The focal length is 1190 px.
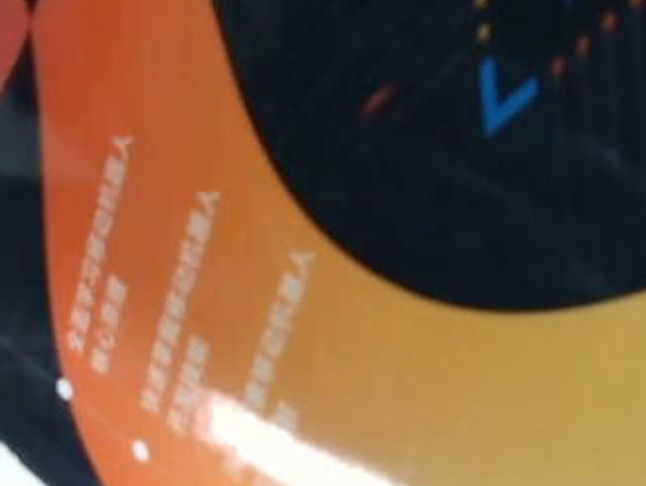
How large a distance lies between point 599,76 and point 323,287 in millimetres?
40

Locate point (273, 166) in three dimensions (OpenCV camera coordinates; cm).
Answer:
(-0.6, -0.9, 13.5)

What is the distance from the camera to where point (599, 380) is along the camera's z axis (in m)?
0.115

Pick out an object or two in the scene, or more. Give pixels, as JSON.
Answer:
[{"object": "glossy cover", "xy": [328, 208]}]

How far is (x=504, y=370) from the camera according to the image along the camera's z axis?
0.122m

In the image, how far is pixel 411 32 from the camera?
0.397 ft

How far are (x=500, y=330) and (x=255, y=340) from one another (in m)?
0.033

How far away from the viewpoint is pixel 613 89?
0.360ft

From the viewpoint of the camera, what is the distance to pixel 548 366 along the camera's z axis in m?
0.119

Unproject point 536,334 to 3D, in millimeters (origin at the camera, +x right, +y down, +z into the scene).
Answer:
(21, 9, 119)

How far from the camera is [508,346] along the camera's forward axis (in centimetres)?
12.1

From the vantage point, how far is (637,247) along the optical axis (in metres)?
0.111

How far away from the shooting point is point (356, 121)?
127mm
